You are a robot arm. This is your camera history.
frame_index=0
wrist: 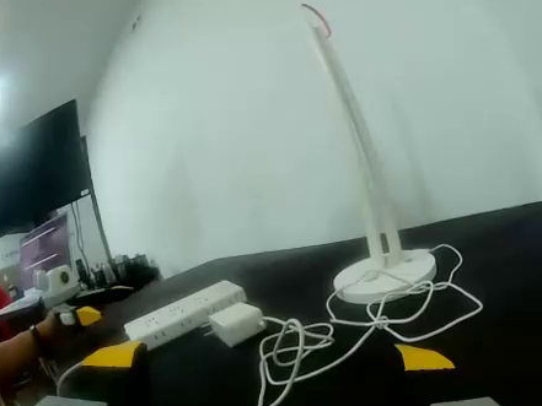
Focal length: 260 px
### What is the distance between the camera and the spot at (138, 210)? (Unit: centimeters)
150.2 cm

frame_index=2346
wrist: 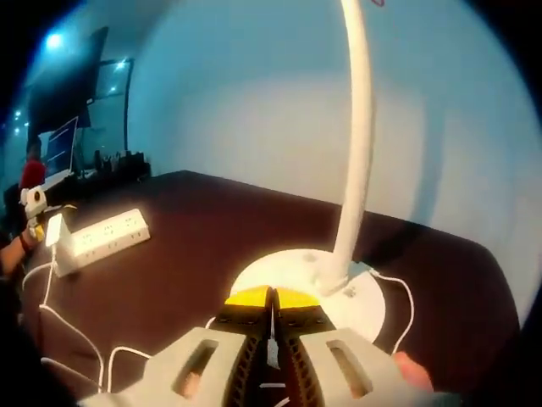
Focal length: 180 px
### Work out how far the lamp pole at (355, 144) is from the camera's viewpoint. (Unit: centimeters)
10.7 cm

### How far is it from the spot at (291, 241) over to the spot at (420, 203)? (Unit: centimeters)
29.5 cm

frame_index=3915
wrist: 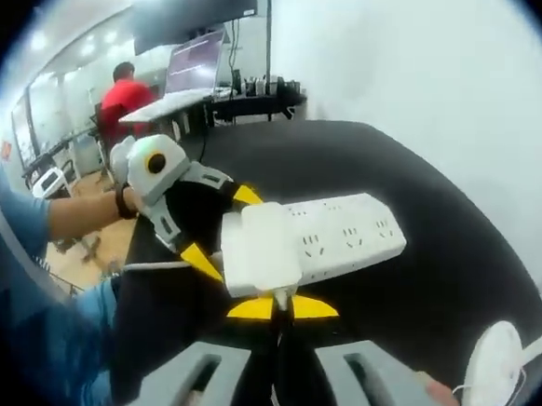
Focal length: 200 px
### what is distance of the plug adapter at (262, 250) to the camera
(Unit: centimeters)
13.5 cm

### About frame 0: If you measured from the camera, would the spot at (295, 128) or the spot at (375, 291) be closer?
The spot at (375, 291)

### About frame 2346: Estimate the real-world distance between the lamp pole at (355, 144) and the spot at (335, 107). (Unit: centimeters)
30.7 cm

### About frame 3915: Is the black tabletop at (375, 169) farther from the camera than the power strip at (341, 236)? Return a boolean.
True

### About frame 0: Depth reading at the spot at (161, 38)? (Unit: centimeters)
106.0 cm

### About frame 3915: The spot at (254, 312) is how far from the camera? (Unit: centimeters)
9.0 cm

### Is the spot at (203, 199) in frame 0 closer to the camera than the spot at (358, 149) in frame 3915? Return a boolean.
False

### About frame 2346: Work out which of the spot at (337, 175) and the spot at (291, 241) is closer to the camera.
The spot at (291, 241)

